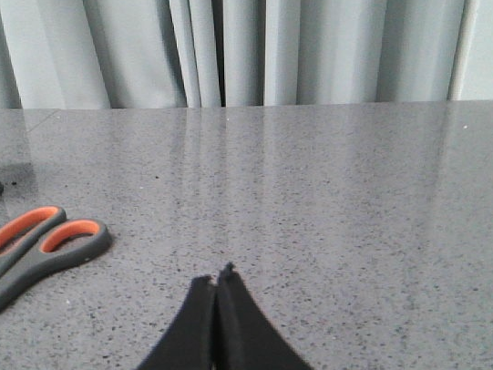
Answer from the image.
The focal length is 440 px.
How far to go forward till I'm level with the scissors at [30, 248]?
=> 16.5 centimeters.
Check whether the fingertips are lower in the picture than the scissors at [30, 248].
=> Yes.
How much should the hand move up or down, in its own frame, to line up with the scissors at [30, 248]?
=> Go 7.0 centimeters down.
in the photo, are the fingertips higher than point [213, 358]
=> Yes.
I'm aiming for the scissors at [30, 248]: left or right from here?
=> Left, I think.
